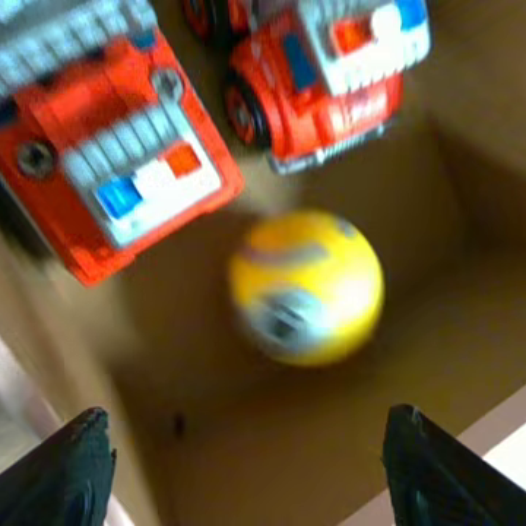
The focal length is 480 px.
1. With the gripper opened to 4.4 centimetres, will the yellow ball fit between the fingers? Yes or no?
no
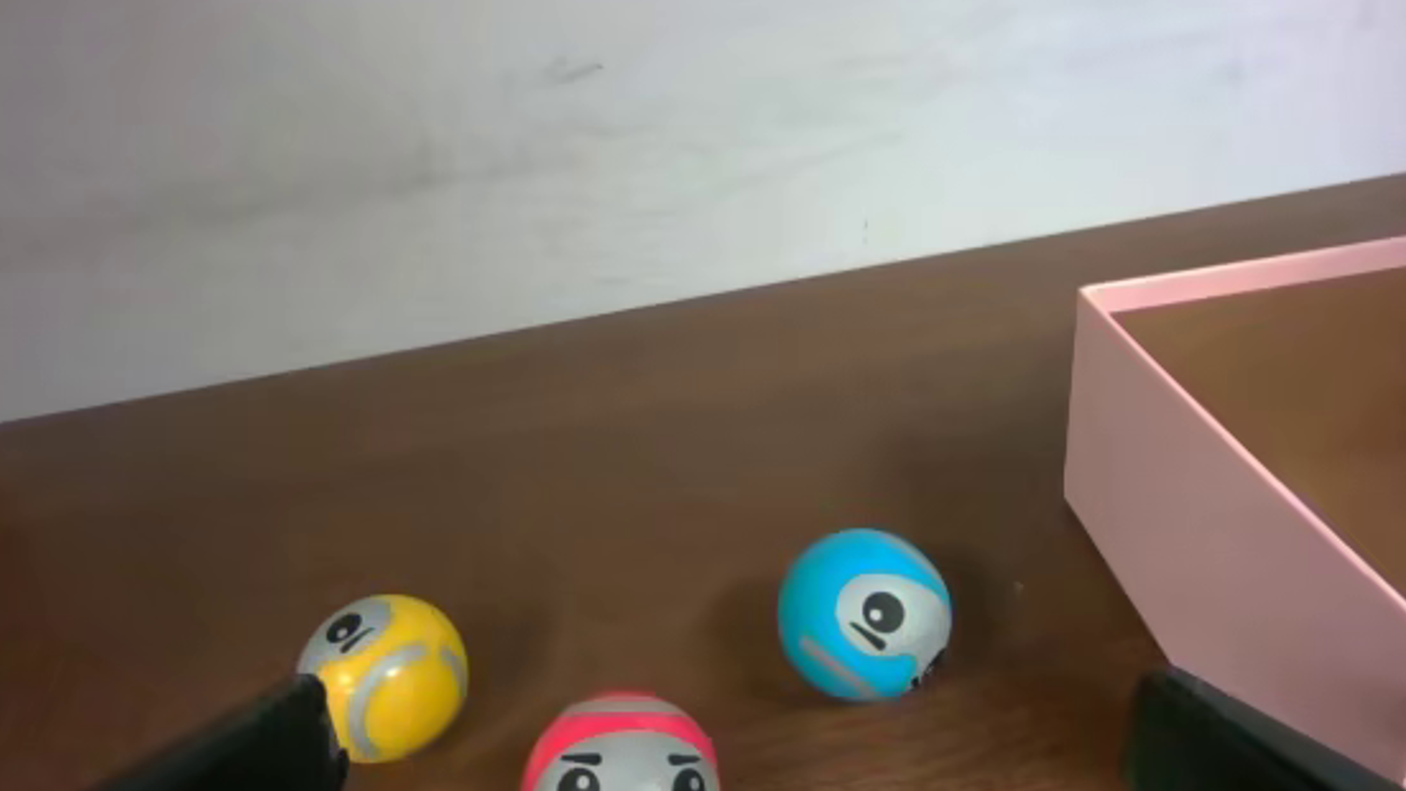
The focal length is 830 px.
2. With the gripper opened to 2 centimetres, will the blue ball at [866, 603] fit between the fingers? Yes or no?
no
